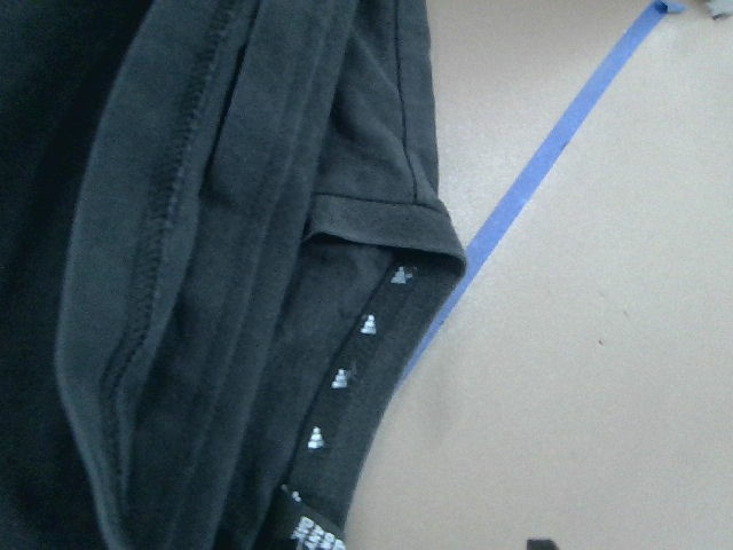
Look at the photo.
Distance from camera: which is greater, the spot at pixel (338, 409) or the spot at pixel (189, 213)?
A) the spot at pixel (189, 213) B) the spot at pixel (338, 409)
-> B
How far away from the viewer does the spot at pixel (512, 21) sit?
A) 10 cm B) 22 cm C) 34 cm D) 15 cm
-> B
what is distance of the spot at pixel (62, 21) to the camera
A) 8 cm B) 22 cm C) 14 cm D) 5 cm
-> C
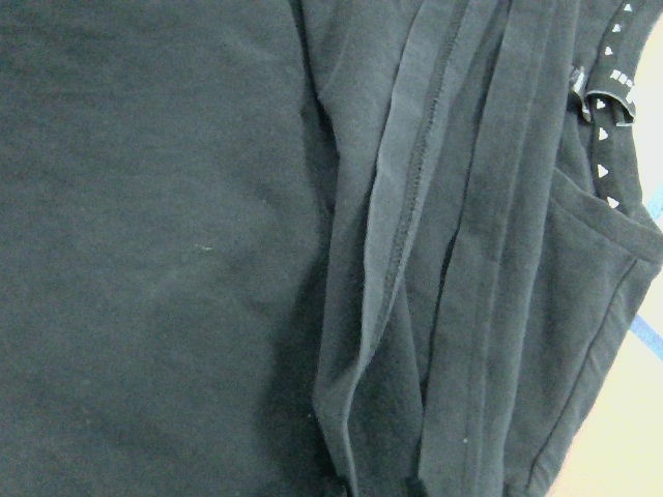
Distance from camera: which is greater, the spot at pixel (59, 300) or the spot at pixel (300, 94)?
A) the spot at pixel (300, 94) B) the spot at pixel (59, 300)
-> A
How far away from the viewer does the spot at pixel (479, 388) sit?
A) 168 cm B) 19 cm C) 81 cm D) 39 cm
-> B
what is distance of the spot at pixel (170, 455) to the camera
A) 16 cm B) 27 cm
-> A
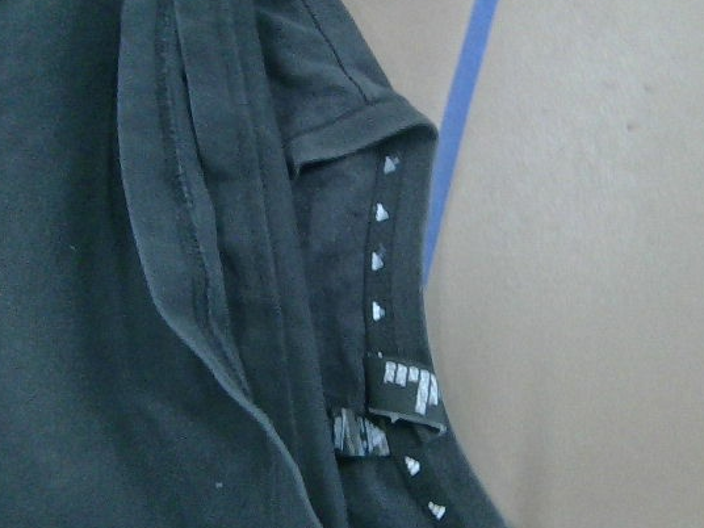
How far away from the viewer does the spot at pixel (277, 160) sit?
A) 24 cm B) 88 cm C) 170 cm D) 46 cm
-> A
what is distance of the spot at pixel (356, 456) to the camera
A) 15 cm B) 31 cm C) 43 cm D) 22 cm
-> D
